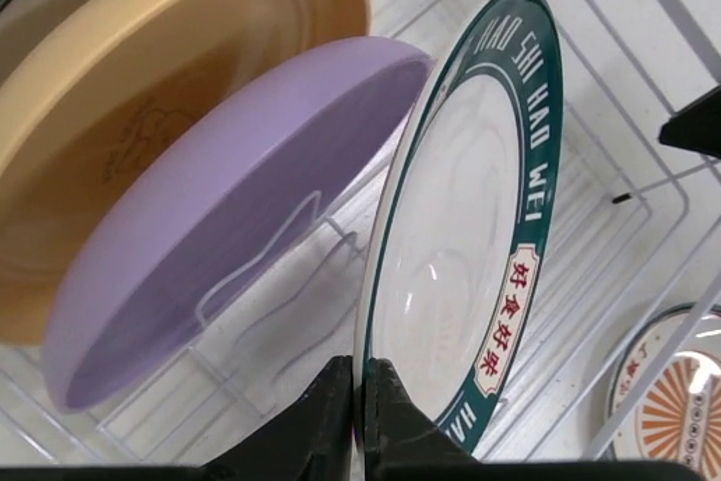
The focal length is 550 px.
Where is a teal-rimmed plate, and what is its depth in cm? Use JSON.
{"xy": [461, 231], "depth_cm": 19.4}
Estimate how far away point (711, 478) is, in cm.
43.0
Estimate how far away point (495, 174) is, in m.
0.20
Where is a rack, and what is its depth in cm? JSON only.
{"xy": [657, 225], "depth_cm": 43.5}
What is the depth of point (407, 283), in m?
0.17
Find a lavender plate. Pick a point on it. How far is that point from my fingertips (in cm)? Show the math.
Where the fingertips would meet: at (358, 369), depth ≈ 14.9 cm
Lavender plate: at (234, 193), depth ≈ 15.3 cm
Forward = object depth - fingertip depth = 15.3 - 14.9 = 0.4 cm
Right of the fingertips ≈ -3.5 cm
Down from the fingertips ≈ -4.9 cm
Total distance = √(forward² + right² + down²) = √(0.4² + (-3.5)² + (-4.9)²) = 6.0 cm
